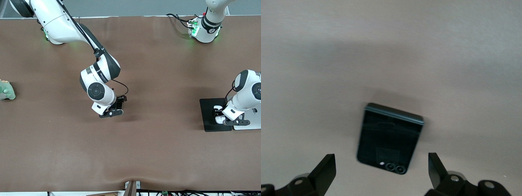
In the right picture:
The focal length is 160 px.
1. What's the distance to the black folded phone located at (389, 141) from the camera position?
A) 75 centimeters B) 38 centimeters C) 19 centimeters
C)
2. Estimate the true distance between the black folded phone located at (389, 141) and the point at (339, 34).
A) 13 centimeters B) 9 centimeters C) 3 centimeters D) 5 centimeters
A)
3. Does the camera see the point at (285, 127) from a shorter distance than the point at (513, 130)?
A) Yes B) No
B)
4. For this image, determine the depth of the point at (356, 83).
A) 41 centimeters B) 19 centimeters
B)
5. Looking at this photo, what's the depth of the point at (392, 39)?
A) 17 centimeters B) 12 centimeters
A)
6. what is distance between the point at (510, 72) and the point at (513, 130)
A) 4 centimeters B) 3 centimeters C) 7 centimeters
C)
7. Can you tell if the point at (339, 34) is more than 20 centimeters away from the camera?
A) No B) Yes
A)
8. How far is the point at (356, 83) located from the point at (392, 39)?
A) 13 centimeters B) 7 centimeters
B)
